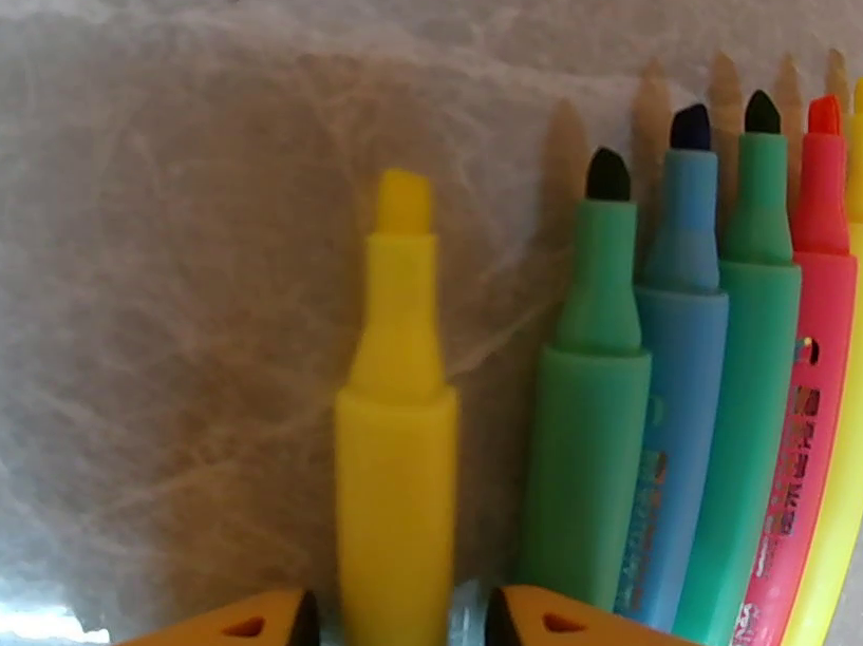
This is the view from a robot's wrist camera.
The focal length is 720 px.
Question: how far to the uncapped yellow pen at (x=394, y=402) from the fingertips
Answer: 1.3 inches

